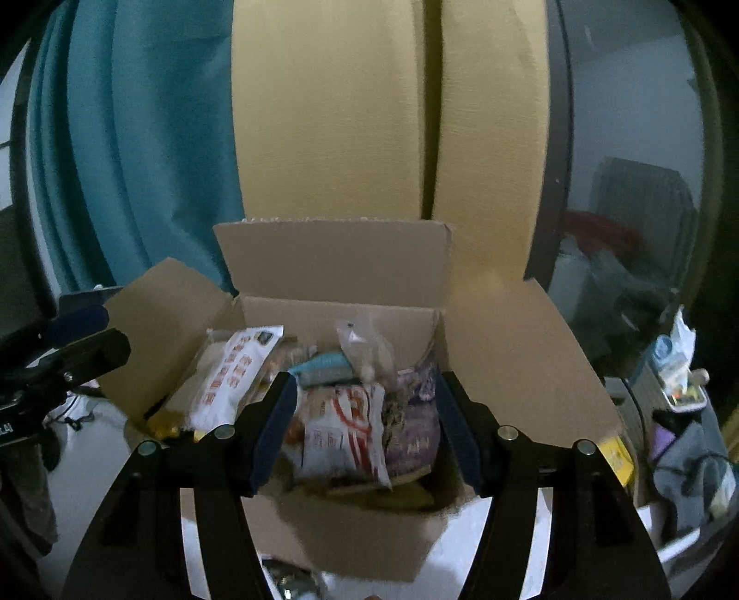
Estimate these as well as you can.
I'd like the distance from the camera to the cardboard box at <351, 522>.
13.3cm.
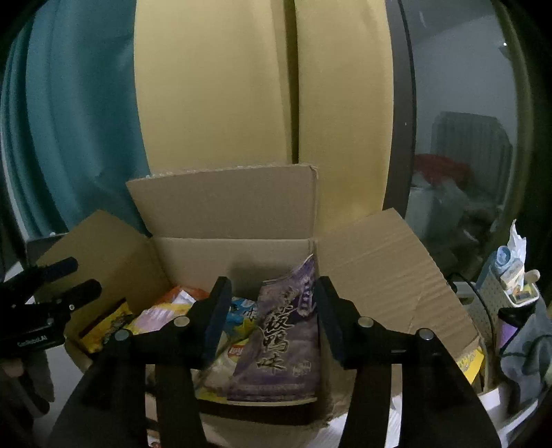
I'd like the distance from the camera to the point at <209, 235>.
30.5cm.
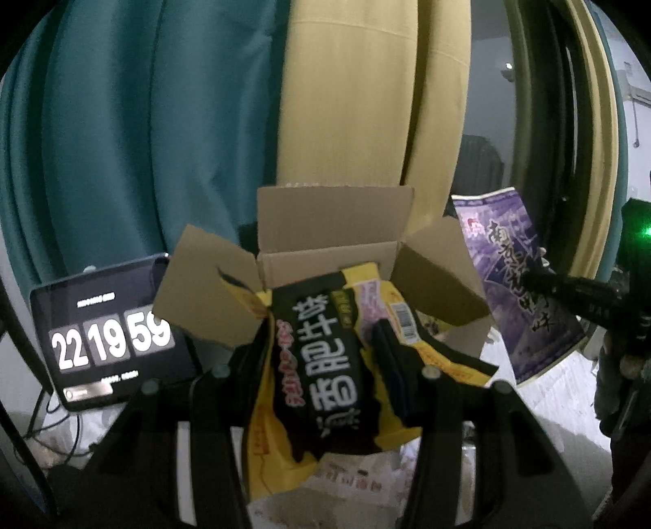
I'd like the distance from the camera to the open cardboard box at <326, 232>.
39.5cm.
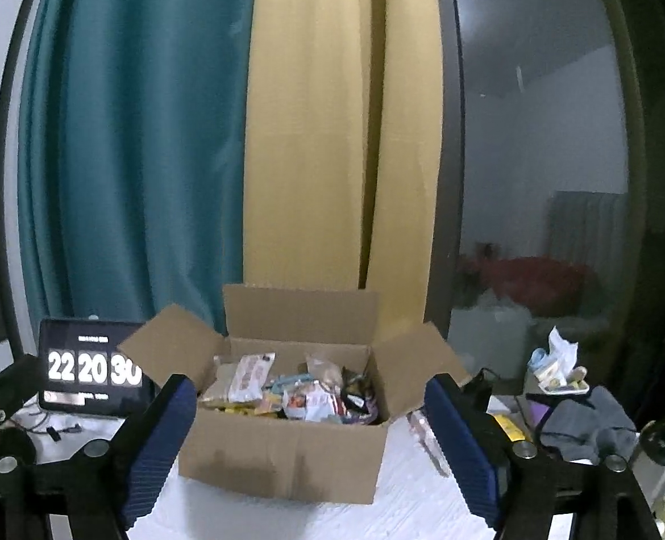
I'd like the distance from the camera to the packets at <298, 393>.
45.8cm.
